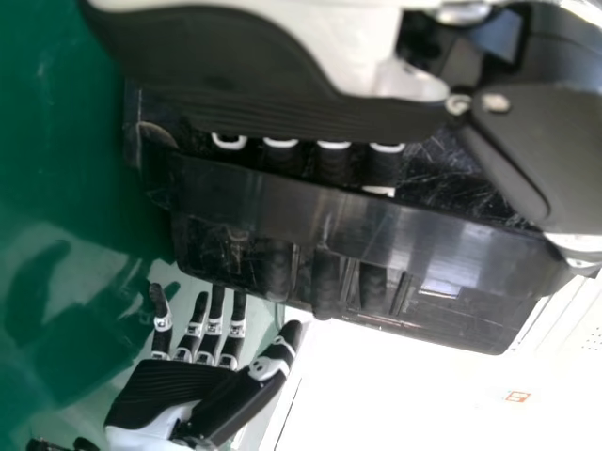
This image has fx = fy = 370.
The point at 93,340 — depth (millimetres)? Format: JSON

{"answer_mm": 193}

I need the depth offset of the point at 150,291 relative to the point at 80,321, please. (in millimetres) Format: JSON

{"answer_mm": 47}

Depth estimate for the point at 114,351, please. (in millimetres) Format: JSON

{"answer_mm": 214}

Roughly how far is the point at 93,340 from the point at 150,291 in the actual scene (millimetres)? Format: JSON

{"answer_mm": 49}

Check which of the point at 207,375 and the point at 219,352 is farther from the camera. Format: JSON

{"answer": "point at 219,352"}

